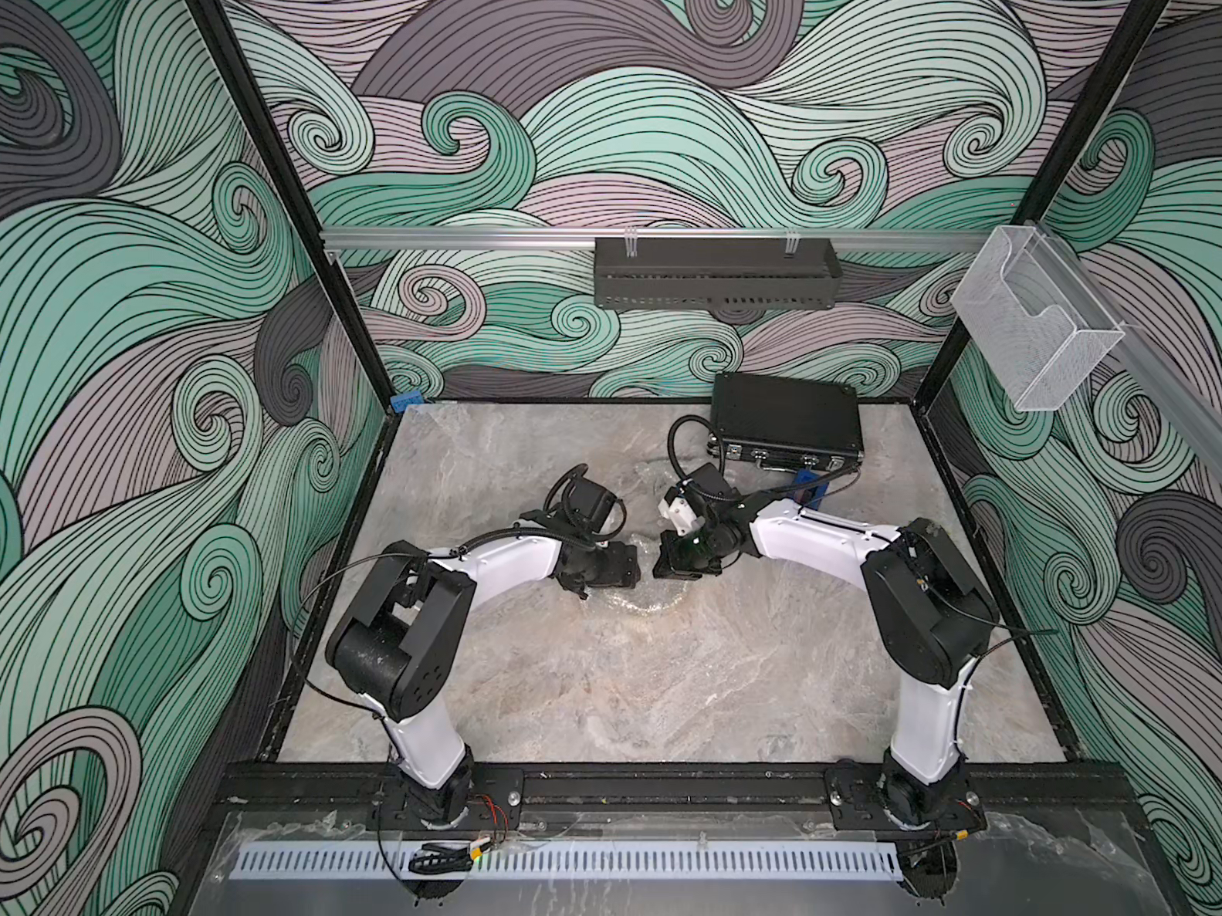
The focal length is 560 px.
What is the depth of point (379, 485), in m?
1.101
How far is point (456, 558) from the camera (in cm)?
53.9
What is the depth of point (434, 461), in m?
1.140
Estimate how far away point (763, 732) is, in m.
0.810
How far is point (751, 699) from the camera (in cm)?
84.0
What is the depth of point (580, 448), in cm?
115.5
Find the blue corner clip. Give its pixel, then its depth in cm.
(400, 402), 124.5 cm
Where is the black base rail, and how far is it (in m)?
(370, 782), 0.760 m
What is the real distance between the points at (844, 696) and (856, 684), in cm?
2.8
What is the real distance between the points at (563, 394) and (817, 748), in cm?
83.7
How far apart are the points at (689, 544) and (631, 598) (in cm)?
13.7
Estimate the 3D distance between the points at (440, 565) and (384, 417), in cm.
86.4
